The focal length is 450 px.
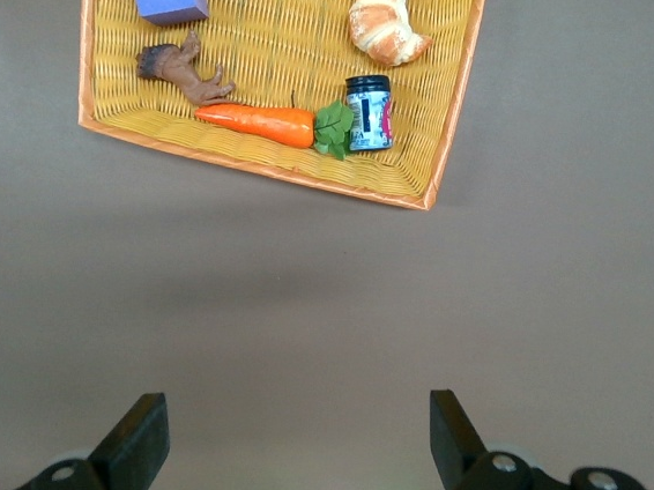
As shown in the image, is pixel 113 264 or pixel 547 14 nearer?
pixel 547 14

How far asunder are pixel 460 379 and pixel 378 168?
287 mm

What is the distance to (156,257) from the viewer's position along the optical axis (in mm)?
551

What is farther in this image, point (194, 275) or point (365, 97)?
point (194, 275)

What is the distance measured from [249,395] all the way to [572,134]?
1.658 feet

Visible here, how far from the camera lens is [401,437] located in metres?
0.59

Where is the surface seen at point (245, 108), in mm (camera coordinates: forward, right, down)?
(502, -92, -155)

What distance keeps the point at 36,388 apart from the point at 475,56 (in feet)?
2.27

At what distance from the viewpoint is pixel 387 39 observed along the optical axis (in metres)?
0.45

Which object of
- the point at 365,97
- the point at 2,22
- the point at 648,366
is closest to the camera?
the point at 365,97

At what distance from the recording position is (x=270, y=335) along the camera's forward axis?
0.56m

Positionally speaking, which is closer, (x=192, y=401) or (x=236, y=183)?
(x=236, y=183)

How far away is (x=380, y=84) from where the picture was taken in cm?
46.7

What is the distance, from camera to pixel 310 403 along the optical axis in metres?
0.58

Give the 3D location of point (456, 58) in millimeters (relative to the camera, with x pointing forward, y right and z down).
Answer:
(445, 131, -189)

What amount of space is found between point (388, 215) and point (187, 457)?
423 millimetres

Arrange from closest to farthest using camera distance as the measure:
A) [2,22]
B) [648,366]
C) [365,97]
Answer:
[365,97]
[2,22]
[648,366]

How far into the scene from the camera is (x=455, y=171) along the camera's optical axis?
517 millimetres

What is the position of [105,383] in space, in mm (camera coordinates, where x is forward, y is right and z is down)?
(589, -291, 181)

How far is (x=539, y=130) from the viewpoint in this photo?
503 mm

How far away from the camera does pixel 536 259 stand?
53.4 cm

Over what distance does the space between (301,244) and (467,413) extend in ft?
1.01

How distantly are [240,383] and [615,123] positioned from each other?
0.55 metres
